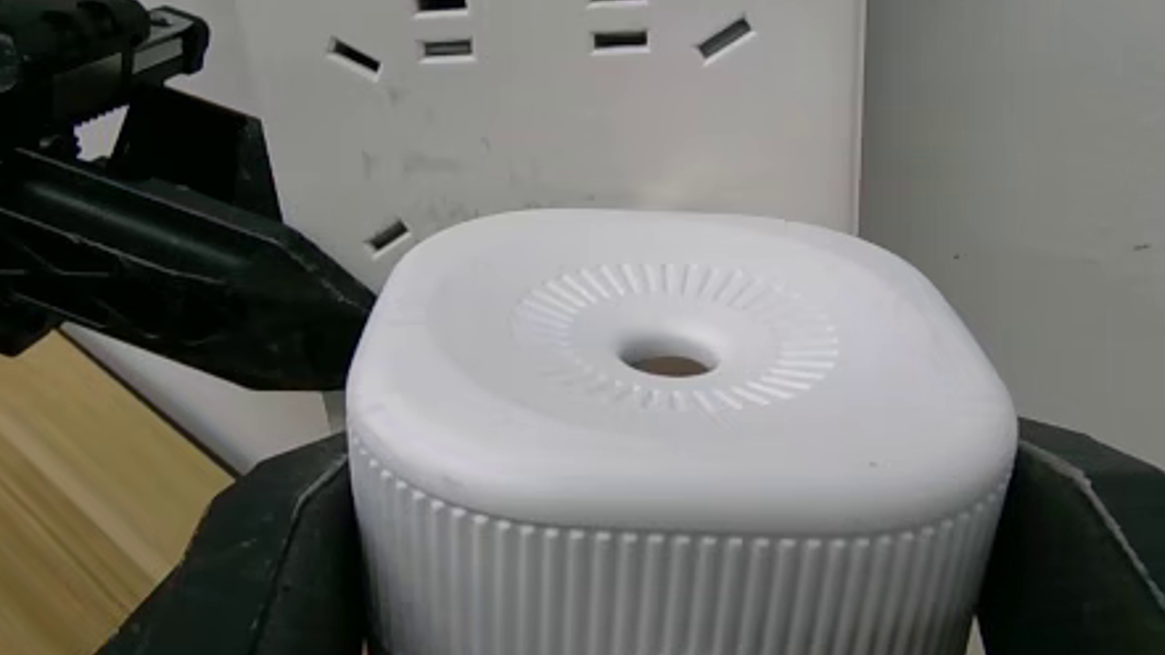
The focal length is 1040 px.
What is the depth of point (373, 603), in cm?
8.7
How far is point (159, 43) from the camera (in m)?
0.184
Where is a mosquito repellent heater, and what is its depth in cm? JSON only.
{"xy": [680, 521], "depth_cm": 7.2}
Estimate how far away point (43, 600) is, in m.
0.395
